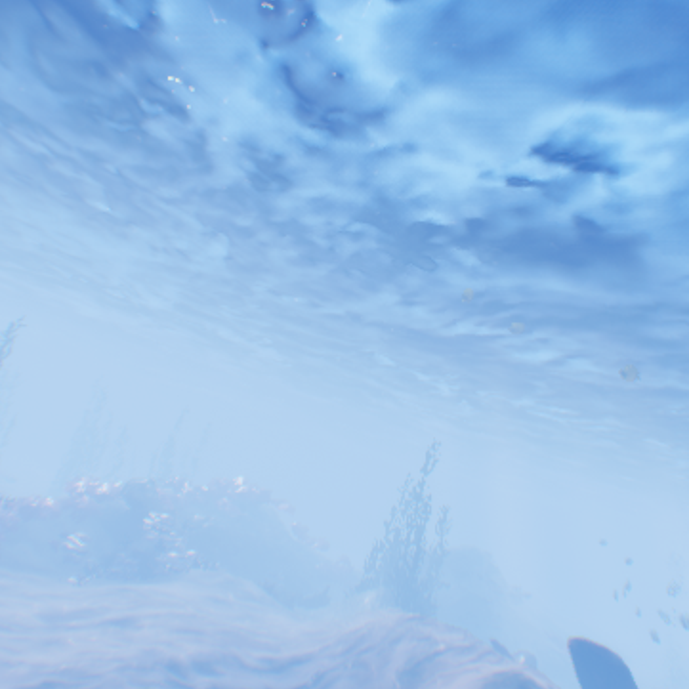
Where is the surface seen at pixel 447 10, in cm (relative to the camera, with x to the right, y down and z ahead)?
(162, -527, 882)

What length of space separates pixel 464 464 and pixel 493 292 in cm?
6269

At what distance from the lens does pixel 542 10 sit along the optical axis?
8.25 metres

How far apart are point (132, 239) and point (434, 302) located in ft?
43.9

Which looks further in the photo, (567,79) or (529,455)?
(529,455)

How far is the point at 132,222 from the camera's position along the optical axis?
2422 centimetres

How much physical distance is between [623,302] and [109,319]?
42562 mm

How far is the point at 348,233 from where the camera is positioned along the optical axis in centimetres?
1877

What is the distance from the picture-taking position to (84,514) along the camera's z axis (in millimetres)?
28417

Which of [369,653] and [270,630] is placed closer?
[369,653]

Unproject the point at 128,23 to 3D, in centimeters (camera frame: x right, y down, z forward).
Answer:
(-433, -648, 1173)

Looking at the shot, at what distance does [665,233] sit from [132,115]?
13444mm

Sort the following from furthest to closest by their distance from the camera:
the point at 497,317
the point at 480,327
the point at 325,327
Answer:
the point at 325,327, the point at 480,327, the point at 497,317

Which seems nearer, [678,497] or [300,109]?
[300,109]

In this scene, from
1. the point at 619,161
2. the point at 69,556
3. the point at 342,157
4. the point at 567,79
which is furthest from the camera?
the point at 69,556

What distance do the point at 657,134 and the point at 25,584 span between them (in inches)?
895

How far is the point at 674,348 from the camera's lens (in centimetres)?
1981

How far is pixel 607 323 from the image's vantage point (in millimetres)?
19479

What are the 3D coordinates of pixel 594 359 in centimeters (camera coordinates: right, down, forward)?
(976, 47, 2351)

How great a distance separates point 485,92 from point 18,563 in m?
23.0

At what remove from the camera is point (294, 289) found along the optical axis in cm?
2646

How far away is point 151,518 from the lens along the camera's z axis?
27.7 meters

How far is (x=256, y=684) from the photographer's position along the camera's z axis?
16113mm
